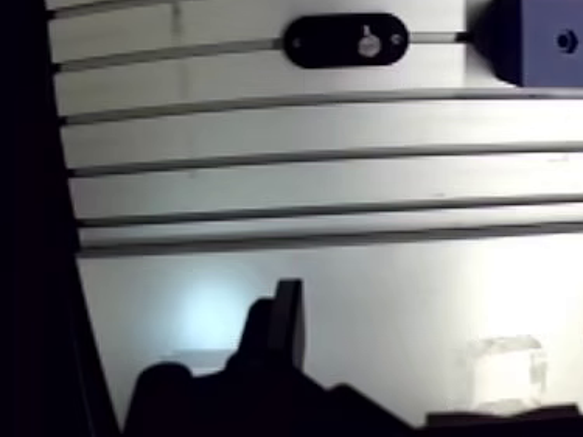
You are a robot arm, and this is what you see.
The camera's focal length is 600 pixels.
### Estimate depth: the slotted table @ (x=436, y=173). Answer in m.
0.529 m.

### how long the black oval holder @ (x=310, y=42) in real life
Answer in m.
0.107 m.

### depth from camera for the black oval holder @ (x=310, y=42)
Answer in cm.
47.8 cm.

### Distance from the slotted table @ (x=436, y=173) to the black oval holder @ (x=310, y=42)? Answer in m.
0.160 m.

